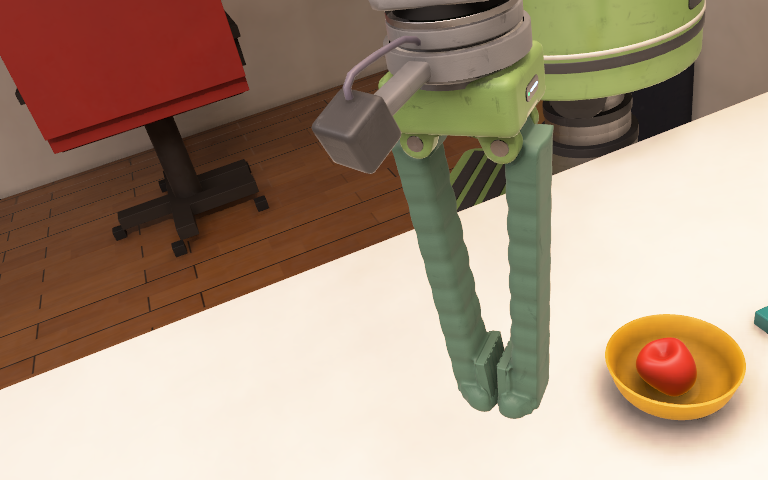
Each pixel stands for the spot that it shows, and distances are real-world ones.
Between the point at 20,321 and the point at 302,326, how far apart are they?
1867mm

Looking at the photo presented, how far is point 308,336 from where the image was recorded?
83.4cm

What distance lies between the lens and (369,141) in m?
0.27

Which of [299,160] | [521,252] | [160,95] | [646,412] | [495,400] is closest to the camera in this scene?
[521,252]

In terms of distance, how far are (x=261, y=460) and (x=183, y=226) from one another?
6.172 feet

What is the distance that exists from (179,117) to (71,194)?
619 millimetres

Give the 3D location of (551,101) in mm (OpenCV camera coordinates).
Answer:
(266, -220, 1086)

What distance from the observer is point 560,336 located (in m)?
0.75

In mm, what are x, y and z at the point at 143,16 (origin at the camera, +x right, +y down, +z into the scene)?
(-730, -678, 2079)

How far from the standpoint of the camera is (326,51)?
3442 millimetres

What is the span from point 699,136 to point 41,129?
6.228 ft

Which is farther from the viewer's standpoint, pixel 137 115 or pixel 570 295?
pixel 137 115

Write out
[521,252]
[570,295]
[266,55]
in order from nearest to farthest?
1. [521,252]
2. [570,295]
3. [266,55]

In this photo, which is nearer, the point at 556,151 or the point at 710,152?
the point at 710,152

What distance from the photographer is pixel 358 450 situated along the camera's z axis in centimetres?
67.6

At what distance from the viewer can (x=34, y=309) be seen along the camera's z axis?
2371 mm

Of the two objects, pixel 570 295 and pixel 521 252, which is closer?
pixel 521 252

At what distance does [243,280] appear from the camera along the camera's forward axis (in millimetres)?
2257

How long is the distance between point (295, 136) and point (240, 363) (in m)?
2.41

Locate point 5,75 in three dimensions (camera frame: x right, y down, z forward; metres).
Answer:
(-1.651, -0.718, 2.988)

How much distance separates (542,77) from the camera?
0.34m

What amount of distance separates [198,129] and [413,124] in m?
3.24

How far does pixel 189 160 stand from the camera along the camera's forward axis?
260.7 centimetres
